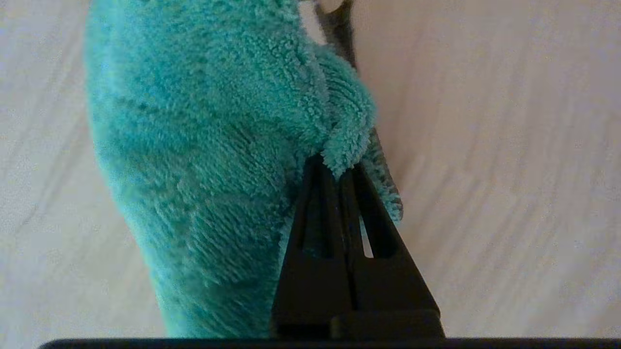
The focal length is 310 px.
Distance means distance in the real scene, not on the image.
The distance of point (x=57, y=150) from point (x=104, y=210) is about 35 millimetres.
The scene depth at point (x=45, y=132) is 141 millimetres.
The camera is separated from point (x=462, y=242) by 141 millimetres.
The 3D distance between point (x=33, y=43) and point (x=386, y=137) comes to 164 millimetres.
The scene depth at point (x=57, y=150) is 141 millimetres.
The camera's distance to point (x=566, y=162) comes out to 129 millimetres.
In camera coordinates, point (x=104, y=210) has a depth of 140 millimetres.
